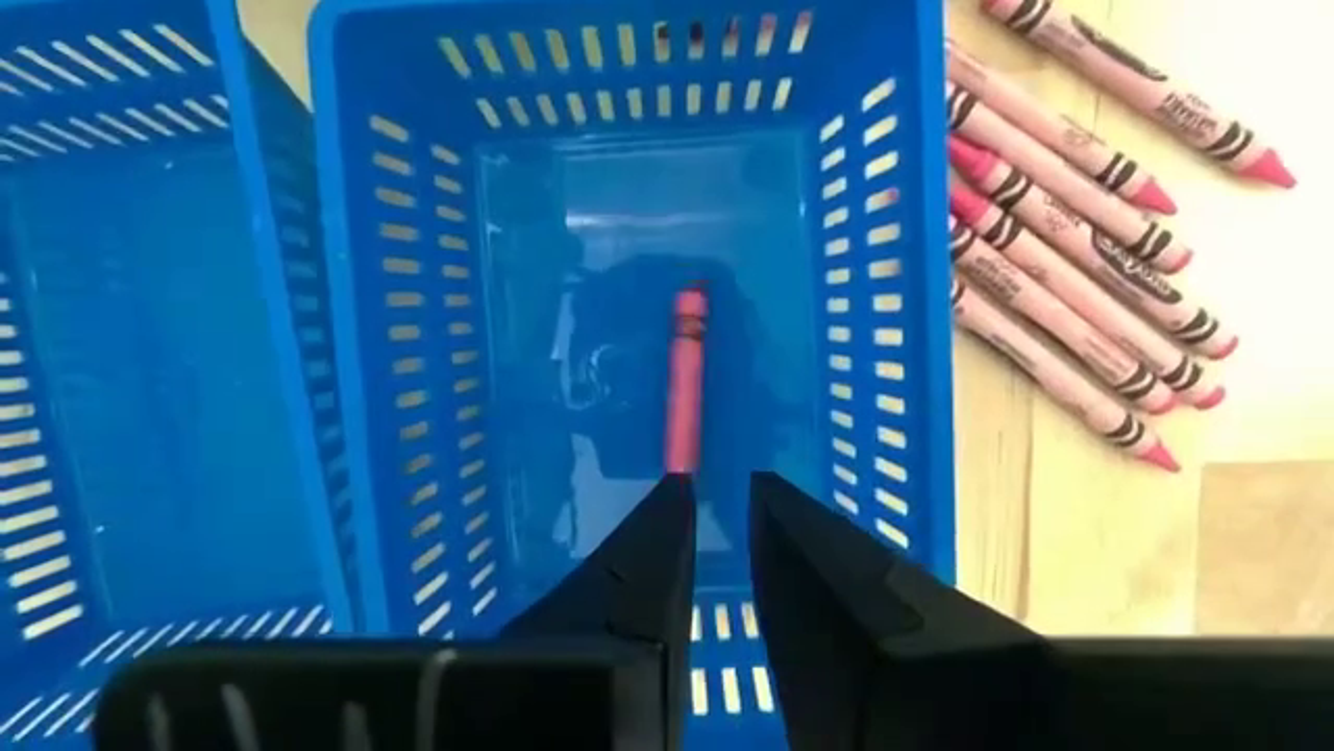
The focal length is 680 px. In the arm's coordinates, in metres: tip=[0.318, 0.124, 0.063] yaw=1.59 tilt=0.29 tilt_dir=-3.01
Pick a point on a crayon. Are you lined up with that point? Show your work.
Crayon: at (1141, 84)
Going straight down, the gripper lands at: (710, 431)
Offset right in the image ≈ 0.109 m
Offset up in the image ≈ 0.089 m
Image right, in the arm's axes = (cos(yaw), sin(yaw)) = (cos(1.59), sin(1.59)) = (-0.019, 1.000)
Image up, in the arm's axes = (-sin(yaw), cos(yaw)) = (-1.000, -0.019)
Move = offset right × image right + offset up × image up = 0.109 × (-0.019, 1.000) + 0.089 × (-1.000, -0.019) = (-0.091, 0.107) m
New position = tip + move = (0.318, 0.124) + (-0.091, 0.107) = (0.227, 0.231) m
Length of the move = √((-0.091)² + 0.107²) = 0.140 m
Lined up (within 0.02 m)? 0.140 ≥ 0.02, so no
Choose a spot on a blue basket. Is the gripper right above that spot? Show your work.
Blue basket: at (590, 155)
Going straight down, the gripper lands at: (710, 431)
Offset right in the image ≈ -0.032 m
Offset up in the image ≈ 0.072 m
Image right, in the arm's axes = (cos(yaw), sin(yaw)) = (cos(1.59), sin(1.59)) = (-0.019, 1.000)
Image up, in the arm's axes = (-sin(yaw), cos(yaw)) = (-1.000, -0.019)
Move = offset right × image right + offset up × image up = -0.032 × (-0.019, 1.000) + 0.072 × (-1.000, -0.019) = (-0.071, -0.033) m
New position = tip + move = (0.318, 0.124) + (-0.071, -0.033) = (0.247, 0.091) m
Length of the move = √((-0.071)² + (-0.033)²) = 0.078 m
Lined up (within 0.02 m)? 0.078 ≥ 0.02, so no
